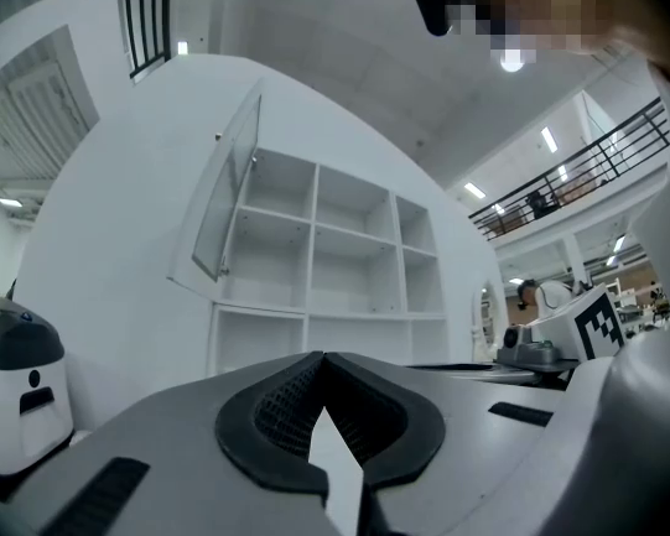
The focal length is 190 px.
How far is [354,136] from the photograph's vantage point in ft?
4.389

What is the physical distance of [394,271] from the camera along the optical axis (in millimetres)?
812

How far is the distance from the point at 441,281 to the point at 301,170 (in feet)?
2.863

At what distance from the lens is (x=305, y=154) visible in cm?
105.2

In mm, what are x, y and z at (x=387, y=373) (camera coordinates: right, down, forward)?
(26, 52, 85)

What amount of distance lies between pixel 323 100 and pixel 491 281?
235.6 centimetres

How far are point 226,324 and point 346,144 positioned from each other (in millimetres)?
1412

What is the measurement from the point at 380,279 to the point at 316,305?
0.328 metres

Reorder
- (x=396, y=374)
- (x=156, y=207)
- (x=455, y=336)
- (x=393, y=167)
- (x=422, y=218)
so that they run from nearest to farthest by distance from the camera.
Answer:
(x=396, y=374) → (x=156, y=207) → (x=422, y=218) → (x=455, y=336) → (x=393, y=167)

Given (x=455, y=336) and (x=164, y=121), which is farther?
(x=455, y=336)

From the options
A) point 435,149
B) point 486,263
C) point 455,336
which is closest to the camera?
point 455,336

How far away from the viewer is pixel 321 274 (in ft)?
2.918

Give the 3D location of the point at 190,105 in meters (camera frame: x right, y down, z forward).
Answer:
(-0.936, -1.083, 0.775)

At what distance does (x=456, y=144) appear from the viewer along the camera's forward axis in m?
3.668

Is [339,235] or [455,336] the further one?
[455,336]

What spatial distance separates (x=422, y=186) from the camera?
1559mm

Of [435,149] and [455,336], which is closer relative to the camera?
[455,336]

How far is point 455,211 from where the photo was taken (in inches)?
68.45

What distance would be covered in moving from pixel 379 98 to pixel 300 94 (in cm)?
334.3

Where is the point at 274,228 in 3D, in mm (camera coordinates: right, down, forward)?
(-234, -154, 690)

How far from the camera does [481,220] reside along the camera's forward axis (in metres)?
3.765

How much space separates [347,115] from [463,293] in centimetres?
185.0

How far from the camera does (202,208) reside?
0.874 feet
